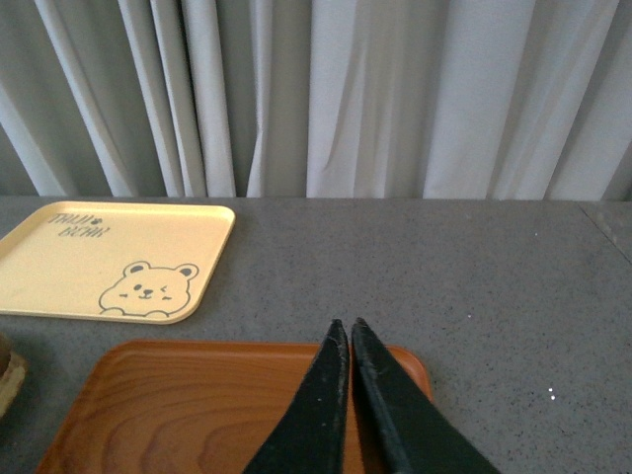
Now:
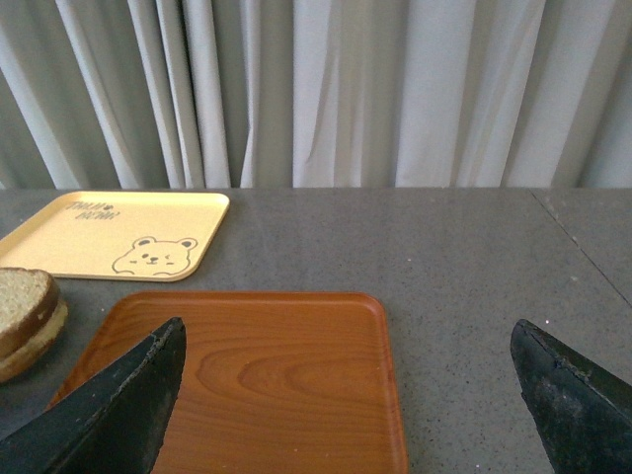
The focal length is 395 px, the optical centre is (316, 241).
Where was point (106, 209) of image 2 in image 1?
[93, 224]
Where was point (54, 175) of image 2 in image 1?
[36, 180]
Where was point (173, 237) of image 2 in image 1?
[170, 262]
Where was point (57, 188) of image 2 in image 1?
[40, 195]
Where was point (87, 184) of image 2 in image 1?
[73, 190]
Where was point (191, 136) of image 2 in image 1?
[190, 140]
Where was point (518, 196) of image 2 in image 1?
[565, 211]
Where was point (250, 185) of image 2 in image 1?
[258, 194]
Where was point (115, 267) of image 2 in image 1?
[101, 302]
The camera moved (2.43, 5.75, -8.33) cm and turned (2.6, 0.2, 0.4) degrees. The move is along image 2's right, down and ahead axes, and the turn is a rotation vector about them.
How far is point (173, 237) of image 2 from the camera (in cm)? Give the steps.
In image 1: (170, 262)
Lens distortion: small
Without the rotation = (170, 262) rotated by (-2.6, -0.2, -0.4) degrees = (168, 281)
Parallax in y = 281 - 237 = 44 px
Pixels from centre = 281 - 241 = 40 px
Depth = (focal length * move down - pixels from centre * move ahead) / parallax = (395 * 5.75 - 40 * (-8.33)) / 44 = (2271.25 - (-333.2)) / 44 = 2604.45 / 44 = 59.2 cm
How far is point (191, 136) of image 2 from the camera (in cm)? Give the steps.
In image 1: (190, 140)
Lens distortion: small
Without the rotation = (190, 140) rotated by (-2.6, -0.2, -0.4) degrees = (189, 160)
Parallax in y = 160 - 136 = 24 px
Pixels from centre = 160 - 241 = -81 px
Depth = (focal length * move down - pixels from centre * move ahead) / parallax = (395 * 5.75 - (-81) * (-8.33)) / 24 = (2271.25 - 674.73) / 24 = 1596.52 / 24 = 66.5 cm
